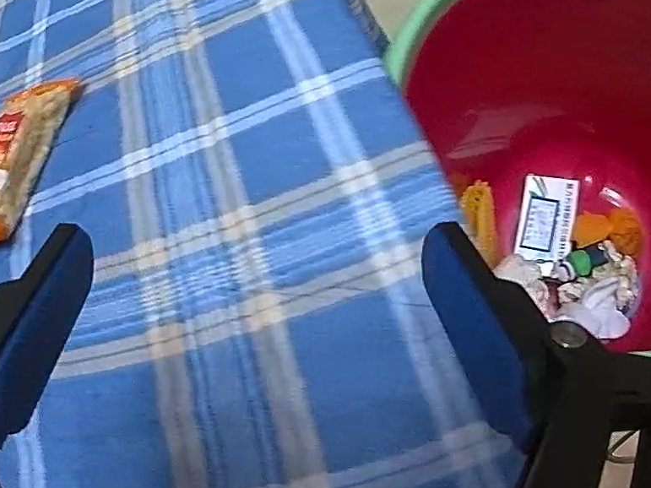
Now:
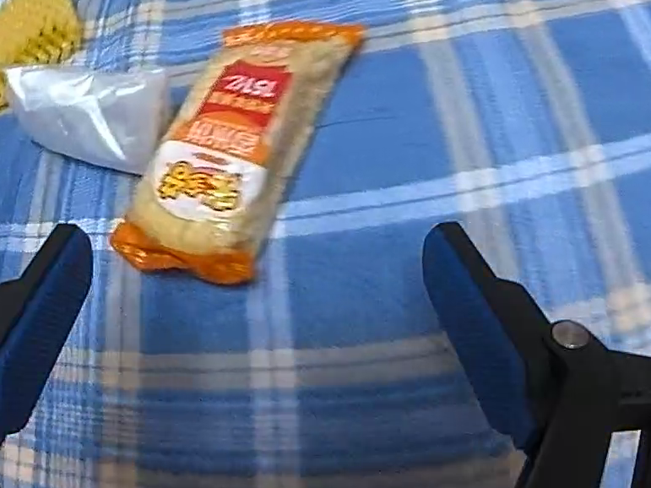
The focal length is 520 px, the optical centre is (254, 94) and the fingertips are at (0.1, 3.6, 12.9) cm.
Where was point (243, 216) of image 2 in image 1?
out of view
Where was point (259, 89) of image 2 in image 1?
[9, 128]
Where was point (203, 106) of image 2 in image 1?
out of view
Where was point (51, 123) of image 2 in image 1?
out of view
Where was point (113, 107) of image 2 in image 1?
out of view
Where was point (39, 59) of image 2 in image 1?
out of view
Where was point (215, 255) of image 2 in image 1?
out of view
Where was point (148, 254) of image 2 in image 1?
out of view
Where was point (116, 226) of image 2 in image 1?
out of view
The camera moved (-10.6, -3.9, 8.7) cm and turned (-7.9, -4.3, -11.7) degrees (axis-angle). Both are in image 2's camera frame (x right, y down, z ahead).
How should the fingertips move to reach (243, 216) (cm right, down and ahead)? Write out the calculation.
Same point in image 1: out of view, so can't triangulate
Depth by eye ≈ 14.2 cm
Right of the camera = (x - centre x) · depth / focal length = (243 - 254) · 14.2 / 520 = -0.3 cm
Down from the camera = (y - centre y) · depth / focal length = (216 - 94) · 14.2 / 520 = 3.3 cm
From the fingertips = (right, down, depth) - fingertips = (-0.3, 3.3, 14.2) - (0.1, 3.6, 12.9) = (-0.4, -0.3, 1.3) cm
Between the fingers? maybe
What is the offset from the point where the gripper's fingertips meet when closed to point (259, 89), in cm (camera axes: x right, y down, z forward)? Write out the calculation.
Same point in image 1: (9, 128)
Lens distortion: too large to triangulate
Depth by eye ≈ 16.2 cm
Right of the camera = (x - centre x) · depth / focal length = (259 - 254) · 16.2 / 520 = 0.2 cm
Down from the camera = (y - centre y) · depth / focal length = (89 - 94) · 16.2 / 520 = -0.2 cm
From the fingertips = (right, down, depth) - fingertips = (0.2, -0.2, 16.2) - (0.1, 3.6, 12.9) = (0.1, -3.8, 3.3) cm
Between the fingers? no
